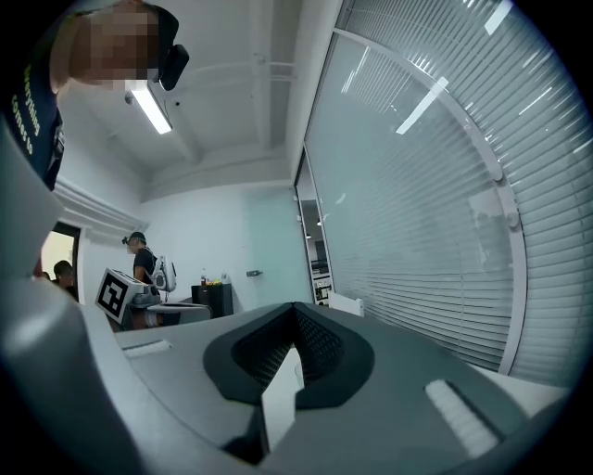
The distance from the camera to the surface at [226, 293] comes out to 1.70m.
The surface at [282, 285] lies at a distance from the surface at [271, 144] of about 2.74m.
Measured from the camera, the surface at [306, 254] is 2.17m away.
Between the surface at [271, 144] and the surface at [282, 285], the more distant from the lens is the surface at [271, 144].
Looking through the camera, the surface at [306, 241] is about 2.21m away.
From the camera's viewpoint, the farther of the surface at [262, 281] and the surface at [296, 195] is the surface at [296, 195].
